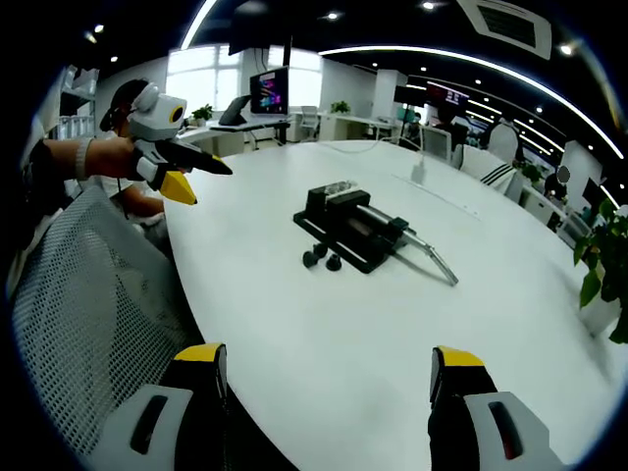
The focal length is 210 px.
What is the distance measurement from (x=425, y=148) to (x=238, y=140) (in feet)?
8.439

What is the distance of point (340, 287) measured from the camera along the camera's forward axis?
223 millimetres

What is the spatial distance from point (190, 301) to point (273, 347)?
0.106 meters

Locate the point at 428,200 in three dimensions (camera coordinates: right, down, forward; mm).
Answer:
(249, -119, 450)

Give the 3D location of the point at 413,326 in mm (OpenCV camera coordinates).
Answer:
(90, 78, 189)

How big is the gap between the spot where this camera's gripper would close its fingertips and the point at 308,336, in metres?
0.055

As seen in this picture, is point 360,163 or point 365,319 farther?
point 360,163

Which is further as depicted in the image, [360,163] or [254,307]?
[360,163]

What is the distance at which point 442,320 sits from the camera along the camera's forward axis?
19.4 cm

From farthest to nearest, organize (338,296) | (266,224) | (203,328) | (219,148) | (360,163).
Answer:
(219,148) → (360,163) → (266,224) → (338,296) → (203,328)

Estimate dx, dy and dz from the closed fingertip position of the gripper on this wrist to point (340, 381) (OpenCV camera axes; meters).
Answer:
(0.008, 0.044, 0.018)

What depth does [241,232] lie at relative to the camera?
0.286 m

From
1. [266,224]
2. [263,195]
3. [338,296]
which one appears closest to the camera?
[338,296]

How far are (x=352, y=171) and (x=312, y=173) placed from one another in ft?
0.393

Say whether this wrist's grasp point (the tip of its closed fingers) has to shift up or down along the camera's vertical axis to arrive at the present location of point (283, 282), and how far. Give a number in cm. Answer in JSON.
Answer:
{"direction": "up", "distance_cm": 2.7}

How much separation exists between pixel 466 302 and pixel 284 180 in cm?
42.9

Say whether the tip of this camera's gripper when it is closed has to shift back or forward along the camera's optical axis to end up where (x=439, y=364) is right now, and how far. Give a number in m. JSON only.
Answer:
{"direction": "back", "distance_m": 0.040}

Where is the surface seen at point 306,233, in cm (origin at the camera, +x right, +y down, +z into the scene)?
(-2.6, -2.4, 29.5)

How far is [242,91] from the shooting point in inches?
124.66

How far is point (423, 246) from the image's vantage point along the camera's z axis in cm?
23.8

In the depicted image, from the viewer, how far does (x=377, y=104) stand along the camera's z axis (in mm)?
4049

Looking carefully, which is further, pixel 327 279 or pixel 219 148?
pixel 219 148

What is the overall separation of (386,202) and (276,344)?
1.127 feet

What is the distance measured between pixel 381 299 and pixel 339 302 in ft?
0.153

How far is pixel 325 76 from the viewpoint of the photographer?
3.616 meters

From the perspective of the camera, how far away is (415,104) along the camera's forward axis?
2.641 metres

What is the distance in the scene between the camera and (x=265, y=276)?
0.740ft
